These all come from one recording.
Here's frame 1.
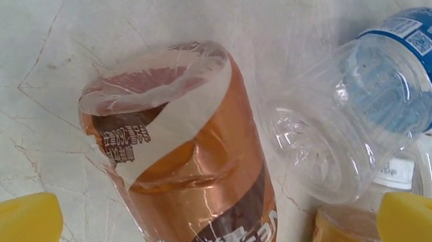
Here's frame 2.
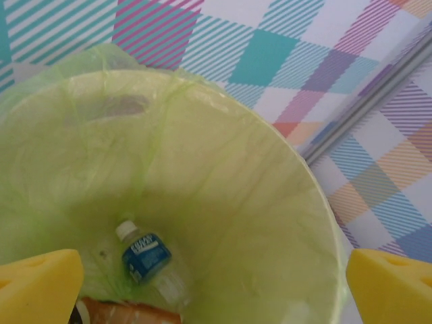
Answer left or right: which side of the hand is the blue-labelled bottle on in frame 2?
left
